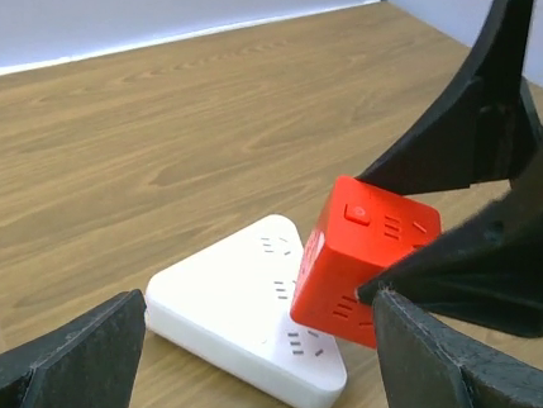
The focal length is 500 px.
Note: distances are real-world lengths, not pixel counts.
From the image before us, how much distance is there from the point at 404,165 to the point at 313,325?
95mm

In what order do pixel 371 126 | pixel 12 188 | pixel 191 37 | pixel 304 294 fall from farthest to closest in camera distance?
pixel 191 37 > pixel 371 126 > pixel 12 188 > pixel 304 294

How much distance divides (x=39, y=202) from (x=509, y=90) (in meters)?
0.356

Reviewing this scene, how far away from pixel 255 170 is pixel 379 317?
340 mm

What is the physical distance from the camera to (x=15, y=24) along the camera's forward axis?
55.1cm

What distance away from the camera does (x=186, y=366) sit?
317 mm

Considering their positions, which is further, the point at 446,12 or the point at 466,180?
the point at 446,12

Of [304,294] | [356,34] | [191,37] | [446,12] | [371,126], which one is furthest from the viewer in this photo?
[446,12]

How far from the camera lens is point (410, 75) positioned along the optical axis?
66.4cm

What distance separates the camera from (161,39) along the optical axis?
65.1 cm

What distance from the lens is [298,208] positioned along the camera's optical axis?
17.46 inches

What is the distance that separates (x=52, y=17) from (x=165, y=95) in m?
0.156

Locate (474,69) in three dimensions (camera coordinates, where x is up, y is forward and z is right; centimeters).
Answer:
(5.9, 22.1, 8.9)

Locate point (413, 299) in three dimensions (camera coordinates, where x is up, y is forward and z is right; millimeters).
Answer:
(-43, 216, 63)

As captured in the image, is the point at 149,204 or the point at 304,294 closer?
the point at 304,294

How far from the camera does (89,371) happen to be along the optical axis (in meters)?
0.106

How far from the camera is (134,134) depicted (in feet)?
1.623

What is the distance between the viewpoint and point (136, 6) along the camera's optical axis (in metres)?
0.621

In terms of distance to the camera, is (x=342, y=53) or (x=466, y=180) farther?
(x=342, y=53)

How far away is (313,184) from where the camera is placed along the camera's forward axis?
47.2 cm

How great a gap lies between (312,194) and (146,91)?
23.0cm

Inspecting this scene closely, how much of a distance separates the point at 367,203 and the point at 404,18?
0.650 meters

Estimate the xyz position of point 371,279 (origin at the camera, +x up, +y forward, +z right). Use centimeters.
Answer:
(-3.5, 22.4, 4.6)
